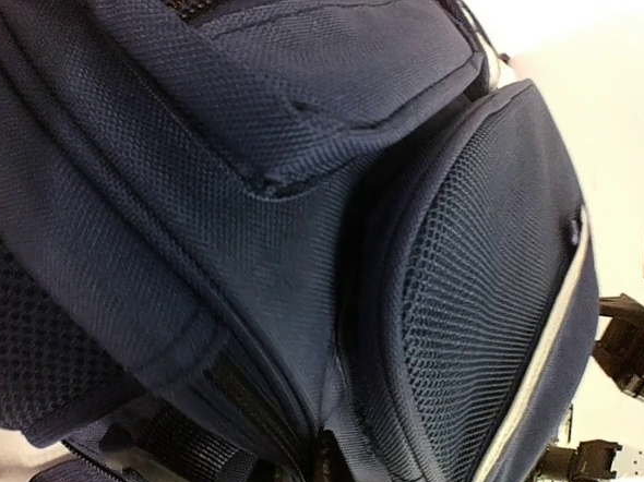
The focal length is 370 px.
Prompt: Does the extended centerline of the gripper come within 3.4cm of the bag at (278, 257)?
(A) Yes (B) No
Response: B

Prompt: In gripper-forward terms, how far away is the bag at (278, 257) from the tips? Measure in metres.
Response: 0.007m.

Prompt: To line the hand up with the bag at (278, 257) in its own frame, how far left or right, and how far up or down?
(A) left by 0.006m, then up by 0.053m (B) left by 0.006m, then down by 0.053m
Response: A

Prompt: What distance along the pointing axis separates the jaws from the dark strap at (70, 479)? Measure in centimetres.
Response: 1.5cm.

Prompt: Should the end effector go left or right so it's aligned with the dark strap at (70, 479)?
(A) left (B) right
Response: A

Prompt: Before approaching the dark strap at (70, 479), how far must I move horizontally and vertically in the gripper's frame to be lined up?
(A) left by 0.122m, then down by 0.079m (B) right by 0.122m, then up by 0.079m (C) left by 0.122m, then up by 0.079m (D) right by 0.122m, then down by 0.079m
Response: A

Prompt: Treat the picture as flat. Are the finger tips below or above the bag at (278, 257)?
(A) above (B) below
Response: B

